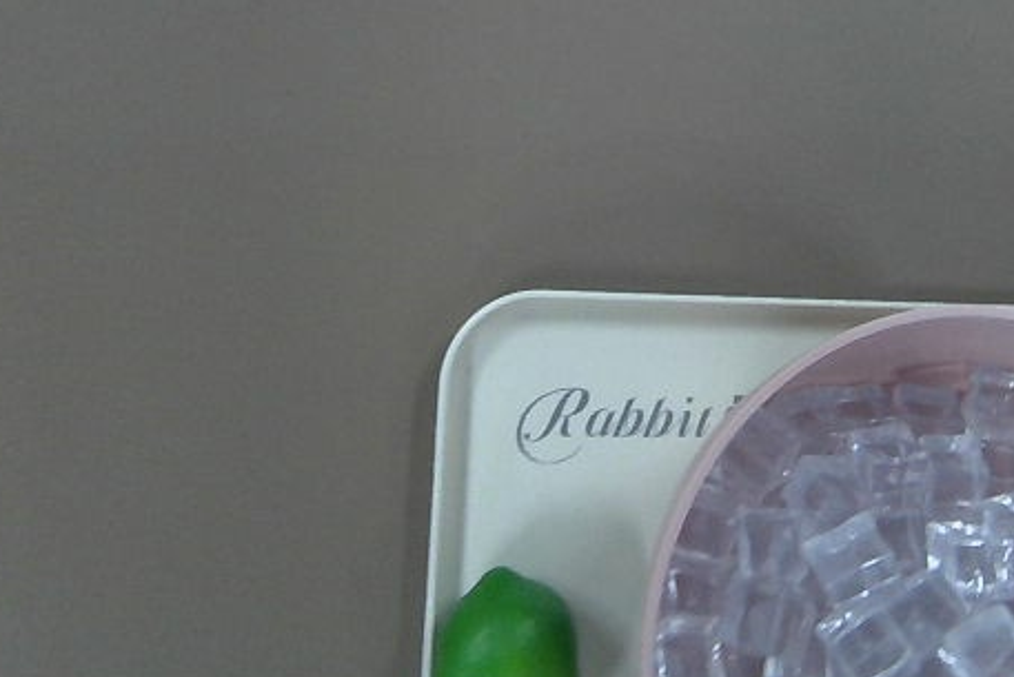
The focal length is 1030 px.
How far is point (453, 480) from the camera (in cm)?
37.0
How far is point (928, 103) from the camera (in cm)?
42.6
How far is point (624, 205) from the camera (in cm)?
39.9
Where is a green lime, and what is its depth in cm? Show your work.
Location: (504, 655)
Endpoints: (435, 652), (575, 652)
Size in the image = 575 - 435 = 140 px
True size ≈ 4.5 cm
Distance = focal length * true size / size in the image = 1030 * 4.5 / 140 = 33.1 cm
